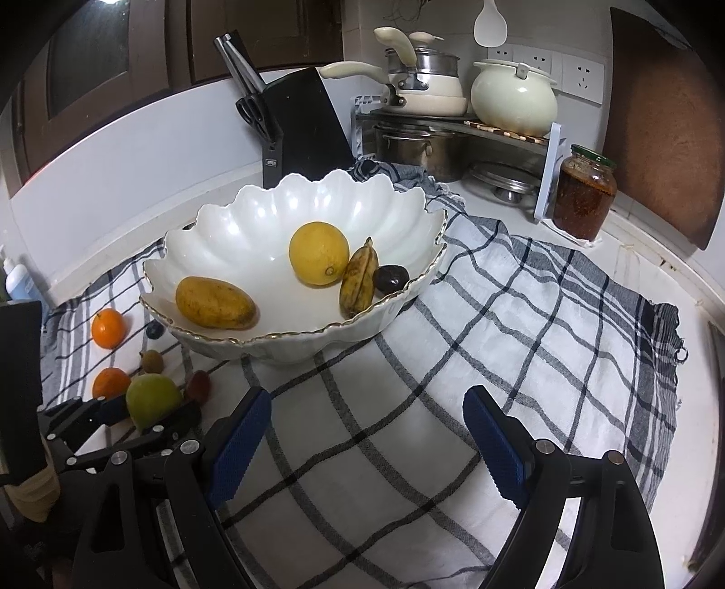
<question>Rejecting the object shown higher in the frame, which of the yellow lemon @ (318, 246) or the black knife block @ (311, 146) would be chosen?</question>
<answer>The yellow lemon.</answer>
<question>To bring the camera into contact with one of the yellow lemon or the black knife block @ (311, 146), which needs more travel?</question>
<answer>The black knife block.</answer>
<question>Rotate this image 180 degrees: would the yellow lemon then appear higher than the black knife block @ (311, 146)?</question>
<answer>Yes.</answer>
